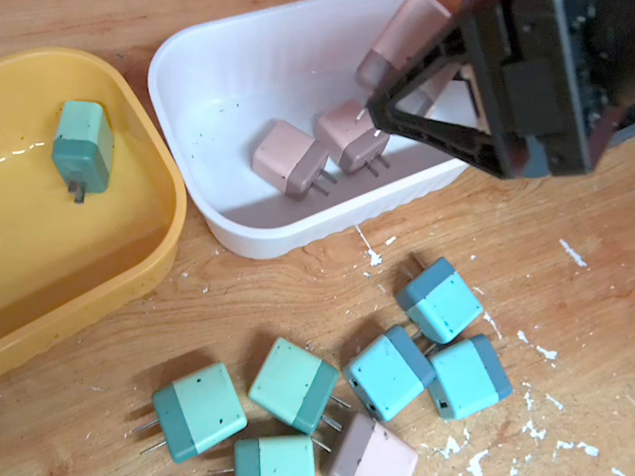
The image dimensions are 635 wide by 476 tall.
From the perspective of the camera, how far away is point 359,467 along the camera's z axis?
0.812ft

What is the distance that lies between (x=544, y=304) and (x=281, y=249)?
21.4 centimetres

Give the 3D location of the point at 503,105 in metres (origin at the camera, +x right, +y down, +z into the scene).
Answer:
(0.069, -0.046, 0.169)

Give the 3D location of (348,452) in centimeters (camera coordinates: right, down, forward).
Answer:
(1.8, 11.8, 24.9)

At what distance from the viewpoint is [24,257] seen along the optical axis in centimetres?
28.0

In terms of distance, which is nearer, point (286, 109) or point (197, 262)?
point (197, 262)

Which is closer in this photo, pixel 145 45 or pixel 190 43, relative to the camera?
pixel 190 43

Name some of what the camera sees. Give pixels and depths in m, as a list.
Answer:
- yellow bin (154, 259): 0.234 m

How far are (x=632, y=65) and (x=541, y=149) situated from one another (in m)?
0.038

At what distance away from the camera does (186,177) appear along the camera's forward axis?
25.8cm

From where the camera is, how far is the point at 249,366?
285 millimetres

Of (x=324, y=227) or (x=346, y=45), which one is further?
(x=346, y=45)

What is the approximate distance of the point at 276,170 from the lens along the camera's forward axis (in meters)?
0.319

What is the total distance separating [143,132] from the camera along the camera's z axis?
27.0cm

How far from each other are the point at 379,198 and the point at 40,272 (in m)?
0.230

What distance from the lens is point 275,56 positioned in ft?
1.182

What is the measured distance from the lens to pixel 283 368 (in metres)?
0.263

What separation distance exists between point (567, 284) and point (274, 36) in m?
0.300
